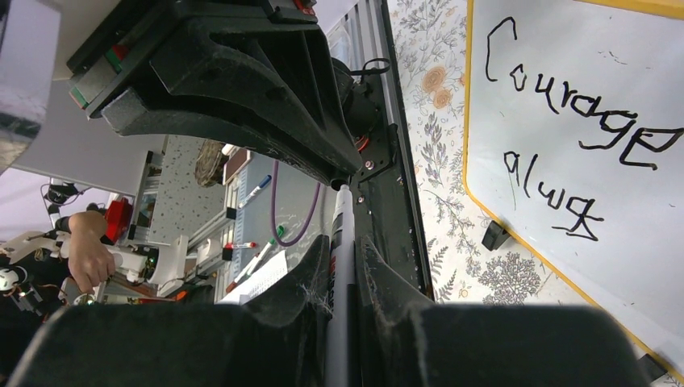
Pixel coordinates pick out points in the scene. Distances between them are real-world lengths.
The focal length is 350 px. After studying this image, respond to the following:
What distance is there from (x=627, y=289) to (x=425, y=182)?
254 millimetres

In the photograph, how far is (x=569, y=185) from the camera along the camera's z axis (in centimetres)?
24.1

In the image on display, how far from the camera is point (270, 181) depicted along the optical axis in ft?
2.561

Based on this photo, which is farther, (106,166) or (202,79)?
(106,166)

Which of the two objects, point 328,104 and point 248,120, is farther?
point 328,104

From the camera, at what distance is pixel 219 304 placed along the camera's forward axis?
34 millimetres

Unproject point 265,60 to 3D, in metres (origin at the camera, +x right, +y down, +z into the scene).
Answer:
(-0.031, -0.054, 0.136)

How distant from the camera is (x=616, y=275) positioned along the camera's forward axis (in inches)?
9.24

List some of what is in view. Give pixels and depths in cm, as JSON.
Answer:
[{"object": "whiteboard", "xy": [637, 266], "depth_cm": 21.6}, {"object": "marker", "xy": [339, 235], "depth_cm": 14.4}]

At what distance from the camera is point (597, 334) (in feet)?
0.104

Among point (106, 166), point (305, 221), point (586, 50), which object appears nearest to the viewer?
point (586, 50)

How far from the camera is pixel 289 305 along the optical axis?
0.074m

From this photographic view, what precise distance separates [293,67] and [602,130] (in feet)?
0.587

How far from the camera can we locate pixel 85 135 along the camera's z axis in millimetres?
2002

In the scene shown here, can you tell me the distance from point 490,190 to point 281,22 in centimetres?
25.9

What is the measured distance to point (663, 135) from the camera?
6.74 inches

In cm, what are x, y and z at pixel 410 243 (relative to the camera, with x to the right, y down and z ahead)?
(8.4, 5.9, 44.7)

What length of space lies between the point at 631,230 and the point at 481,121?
0.450 feet
